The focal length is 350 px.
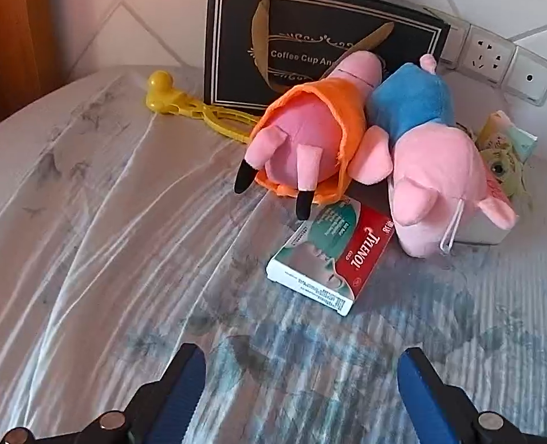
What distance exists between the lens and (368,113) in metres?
0.303

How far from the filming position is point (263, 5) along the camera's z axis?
12.91 inches

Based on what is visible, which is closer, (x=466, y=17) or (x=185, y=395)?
(x=185, y=395)

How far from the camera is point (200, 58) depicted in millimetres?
537

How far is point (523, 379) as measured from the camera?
0.216 m

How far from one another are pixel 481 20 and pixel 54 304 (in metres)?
0.615

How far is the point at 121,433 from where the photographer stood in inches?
2.47

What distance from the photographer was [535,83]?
0.415 meters

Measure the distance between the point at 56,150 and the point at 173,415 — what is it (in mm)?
388

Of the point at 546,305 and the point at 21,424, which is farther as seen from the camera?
the point at 546,305

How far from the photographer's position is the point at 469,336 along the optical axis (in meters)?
0.244

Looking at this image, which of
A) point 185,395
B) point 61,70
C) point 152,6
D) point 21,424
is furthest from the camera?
point 61,70

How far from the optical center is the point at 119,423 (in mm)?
65

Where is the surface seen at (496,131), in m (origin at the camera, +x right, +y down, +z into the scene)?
(0.285, -0.126, 0.382)

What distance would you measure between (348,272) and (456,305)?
4.13 inches

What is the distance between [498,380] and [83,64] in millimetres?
778

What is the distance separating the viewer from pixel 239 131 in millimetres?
397

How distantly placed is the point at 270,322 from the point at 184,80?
1.370 ft

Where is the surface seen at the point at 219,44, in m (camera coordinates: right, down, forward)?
(-0.065, -0.208, 0.372)

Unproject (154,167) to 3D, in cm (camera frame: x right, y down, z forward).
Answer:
(-12.1, -5.7, 34.2)

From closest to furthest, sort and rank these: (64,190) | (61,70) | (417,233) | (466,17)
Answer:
(417,233)
(64,190)
(466,17)
(61,70)

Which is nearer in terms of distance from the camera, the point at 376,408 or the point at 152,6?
the point at 376,408

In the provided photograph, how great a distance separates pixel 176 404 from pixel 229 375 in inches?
5.41
